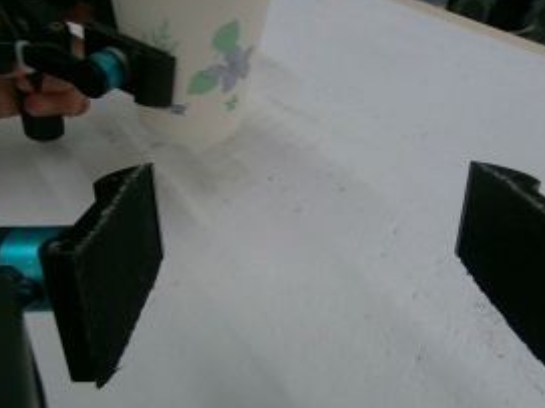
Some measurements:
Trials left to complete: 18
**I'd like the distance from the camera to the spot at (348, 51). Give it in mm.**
400 mm

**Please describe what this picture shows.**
A pale cup with a floral pattern stands on a white surface, with black gripper jaws in the foreground and another black device with a turquoise part, near a person's fingers, at the upper left.

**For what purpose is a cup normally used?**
Holding drinks.

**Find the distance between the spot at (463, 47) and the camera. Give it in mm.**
410 mm

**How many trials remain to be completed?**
18 trials.

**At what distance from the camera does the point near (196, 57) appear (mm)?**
202 mm

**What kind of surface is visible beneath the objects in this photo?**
A white, slightly marked flat surface.

